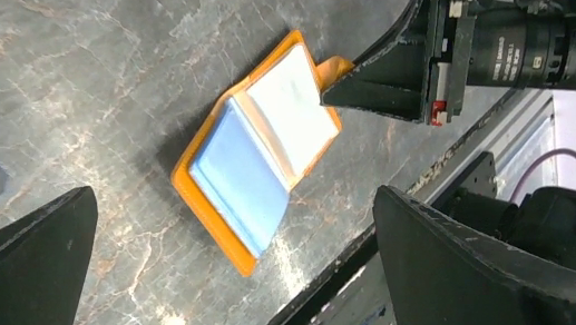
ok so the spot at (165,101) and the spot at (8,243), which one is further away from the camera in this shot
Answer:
spot at (165,101)
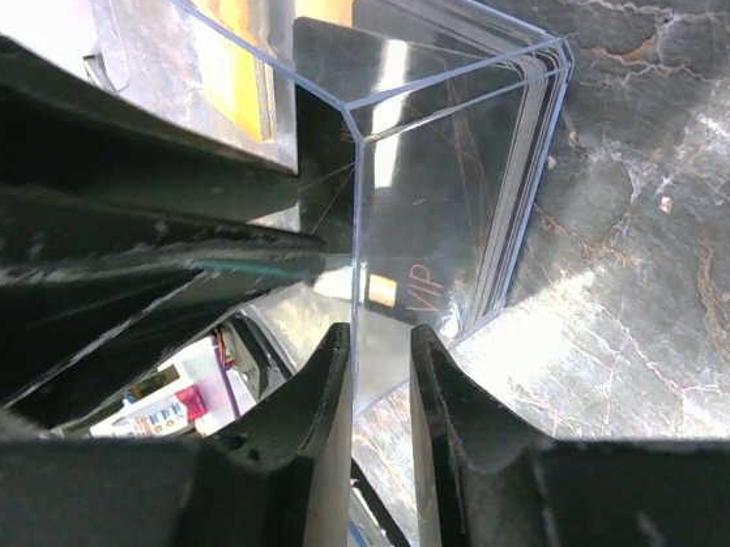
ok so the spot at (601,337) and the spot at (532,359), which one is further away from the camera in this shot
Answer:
spot at (532,359)
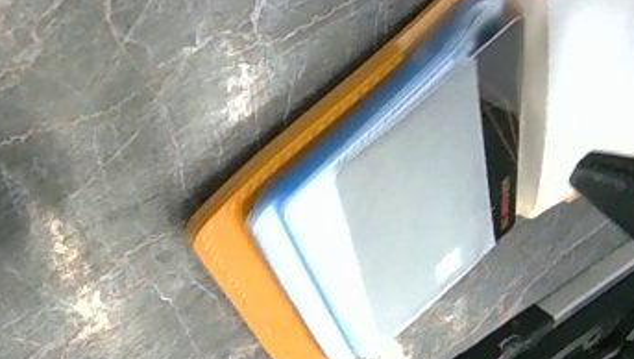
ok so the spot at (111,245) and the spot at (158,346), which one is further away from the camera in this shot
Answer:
spot at (158,346)
